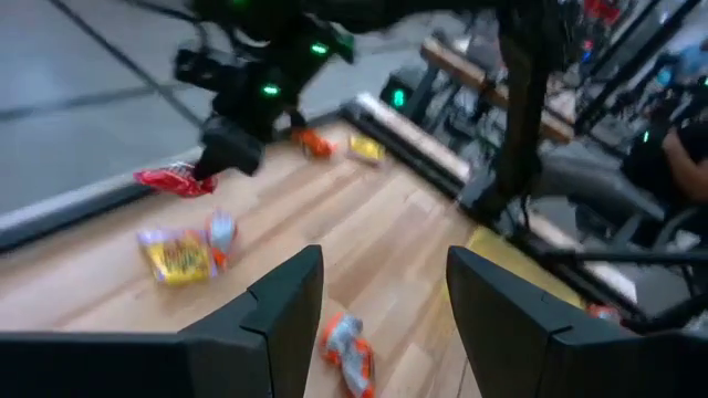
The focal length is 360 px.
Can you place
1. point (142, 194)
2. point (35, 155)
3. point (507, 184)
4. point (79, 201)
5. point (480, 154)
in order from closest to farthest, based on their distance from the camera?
point (79, 201)
point (142, 194)
point (507, 184)
point (35, 155)
point (480, 154)

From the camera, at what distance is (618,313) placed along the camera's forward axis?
64.8cm

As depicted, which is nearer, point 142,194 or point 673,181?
point 142,194

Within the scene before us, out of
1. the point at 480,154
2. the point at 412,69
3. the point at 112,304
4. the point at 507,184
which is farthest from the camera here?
the point at 480,154

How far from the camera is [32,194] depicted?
4.394 ft

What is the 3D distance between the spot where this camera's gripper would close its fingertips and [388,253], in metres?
0.448

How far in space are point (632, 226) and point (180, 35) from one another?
316.3cm

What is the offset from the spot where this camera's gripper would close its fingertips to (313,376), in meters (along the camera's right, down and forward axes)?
(-0.055, 0.164, 0.265)

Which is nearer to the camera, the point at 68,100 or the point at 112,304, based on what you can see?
the point at 112,304

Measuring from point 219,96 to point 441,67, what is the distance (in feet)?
5.040

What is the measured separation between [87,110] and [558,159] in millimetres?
2517

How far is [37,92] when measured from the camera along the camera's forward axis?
1.709 meters

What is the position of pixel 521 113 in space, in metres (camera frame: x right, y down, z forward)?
(0.239, -0.129, 0.516)

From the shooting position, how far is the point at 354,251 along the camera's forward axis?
0.526 meters

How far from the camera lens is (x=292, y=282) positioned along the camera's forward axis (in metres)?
0.078

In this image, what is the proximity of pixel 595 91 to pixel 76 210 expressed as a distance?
6.347ft

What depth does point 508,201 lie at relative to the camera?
686 mm

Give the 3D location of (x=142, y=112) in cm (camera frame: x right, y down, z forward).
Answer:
(-114.5, -48.1, 190.1)

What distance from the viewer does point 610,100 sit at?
63.13 inches

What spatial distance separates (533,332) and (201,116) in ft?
7.468

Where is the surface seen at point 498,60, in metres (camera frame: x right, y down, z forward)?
(0.722, -0.721, 1.810)

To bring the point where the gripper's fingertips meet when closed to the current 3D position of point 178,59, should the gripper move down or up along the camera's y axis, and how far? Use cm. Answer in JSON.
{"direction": "up", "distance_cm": 14.6}

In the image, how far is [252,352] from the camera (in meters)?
0.051

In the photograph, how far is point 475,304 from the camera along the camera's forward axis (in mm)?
86

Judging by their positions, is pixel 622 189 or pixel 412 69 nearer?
pixel 622 189

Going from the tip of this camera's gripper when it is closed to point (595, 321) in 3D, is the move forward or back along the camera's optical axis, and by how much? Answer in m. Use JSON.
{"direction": "back", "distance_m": 0.045}

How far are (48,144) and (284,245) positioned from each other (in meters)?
1.638
